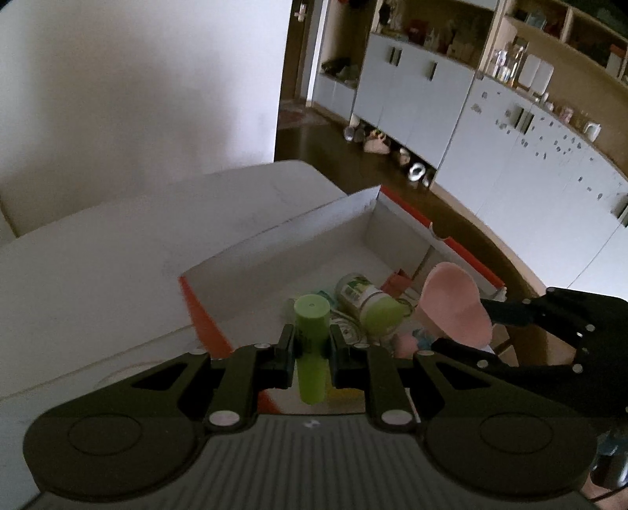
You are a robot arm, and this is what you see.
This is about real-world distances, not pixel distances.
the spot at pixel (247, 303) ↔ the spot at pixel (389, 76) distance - 223.0 cm
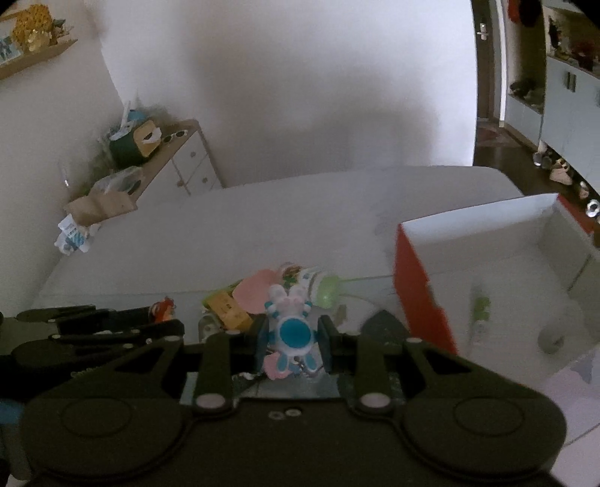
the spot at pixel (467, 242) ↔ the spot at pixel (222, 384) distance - 35.4 cm
